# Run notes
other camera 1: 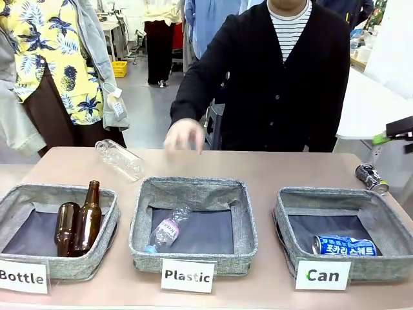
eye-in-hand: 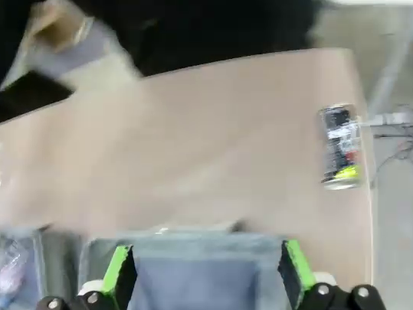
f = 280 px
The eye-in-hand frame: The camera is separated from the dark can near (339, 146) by 33.8 centimetres.
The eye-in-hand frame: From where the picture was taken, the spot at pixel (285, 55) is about 46.1 centimetres away.
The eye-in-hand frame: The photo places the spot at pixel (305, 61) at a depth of 44.4 centimetres.
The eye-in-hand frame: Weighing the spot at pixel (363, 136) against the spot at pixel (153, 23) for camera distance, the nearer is the spot at pixel (363, 136).
